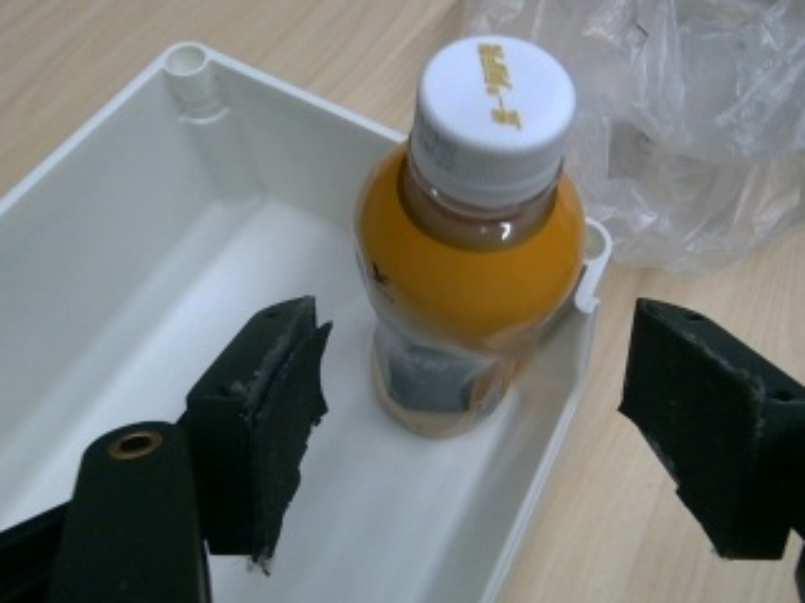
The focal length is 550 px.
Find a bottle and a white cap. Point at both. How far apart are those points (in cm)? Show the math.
Bottle: pixel (468, 215), depth ≈ 11.0 cm
White cap: pixel (495, 107), depth ≈ 9.7 cm
Gap across the image ≈ 1.8 cm
Depth gap = 11.0 − 9.7 = 1.3 cm
Distance = √(gap across the image² + depth gap²) = √(1.8² + 1.3²) = 2.2 cm
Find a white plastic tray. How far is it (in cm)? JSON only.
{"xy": [175, 223], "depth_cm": 26.3}
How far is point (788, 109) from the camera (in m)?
0.201
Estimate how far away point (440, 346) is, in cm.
14.3
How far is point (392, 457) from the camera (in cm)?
23.5
